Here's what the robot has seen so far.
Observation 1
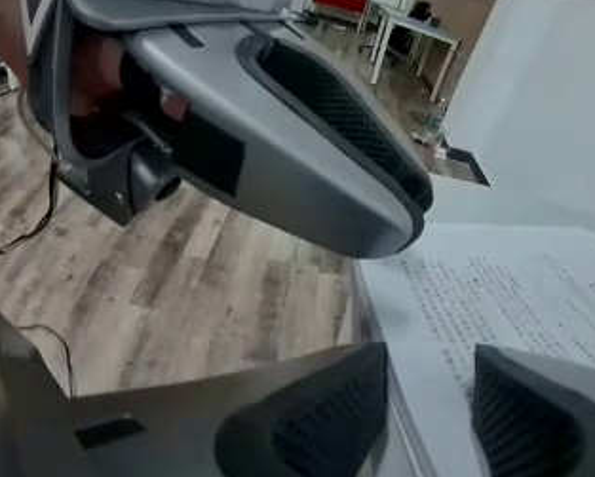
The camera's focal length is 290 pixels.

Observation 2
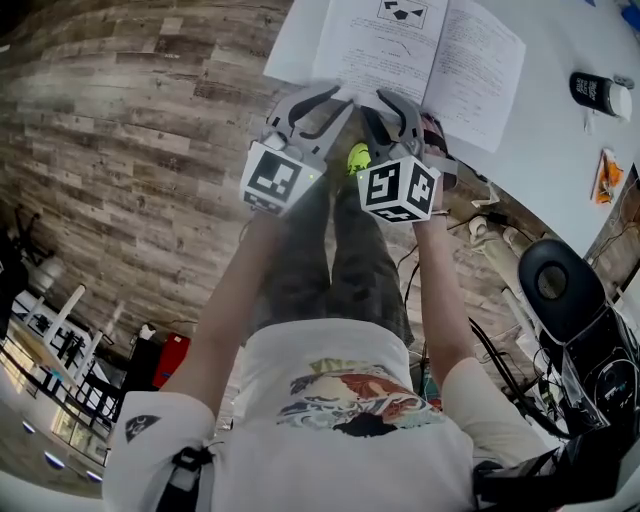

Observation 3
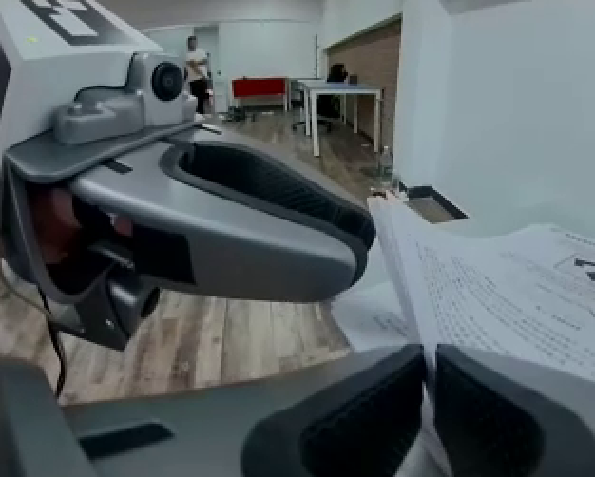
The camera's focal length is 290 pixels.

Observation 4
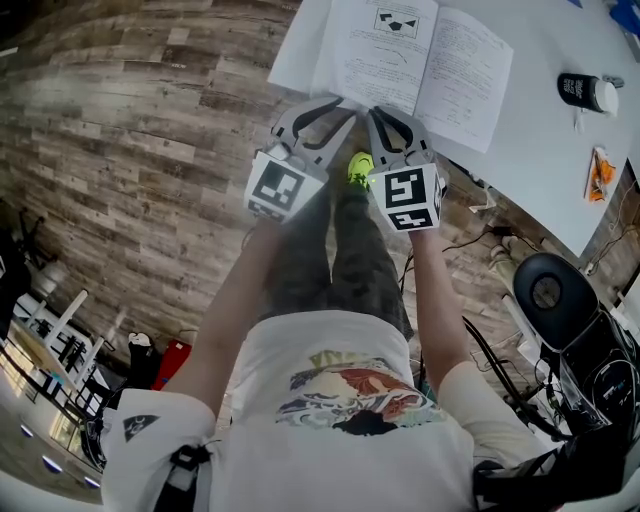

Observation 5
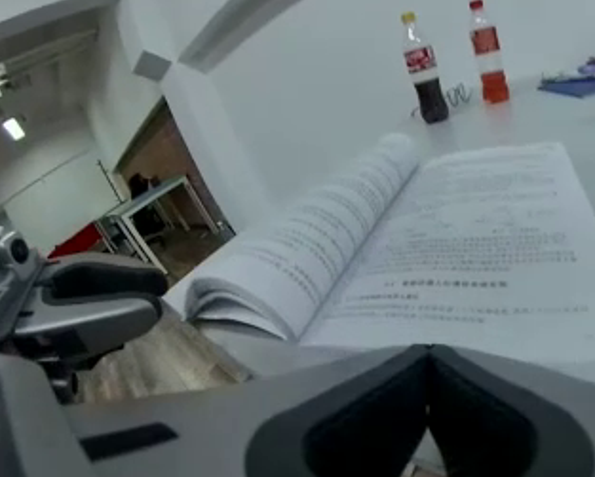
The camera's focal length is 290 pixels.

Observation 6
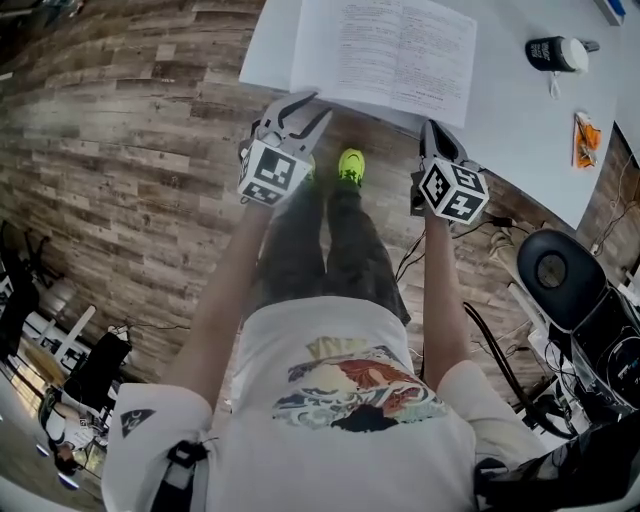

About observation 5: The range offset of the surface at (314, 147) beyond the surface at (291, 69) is 21 cm.
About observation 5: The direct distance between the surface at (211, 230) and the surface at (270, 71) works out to 251 cm.
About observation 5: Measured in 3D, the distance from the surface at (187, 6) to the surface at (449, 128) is 177 cm.
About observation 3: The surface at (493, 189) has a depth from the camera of 129 cm.
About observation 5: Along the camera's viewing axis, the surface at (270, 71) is 146 cm out.
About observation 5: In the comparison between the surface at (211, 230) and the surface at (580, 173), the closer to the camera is the surface at (580, 173).
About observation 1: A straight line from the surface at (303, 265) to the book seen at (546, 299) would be 103 cm long.
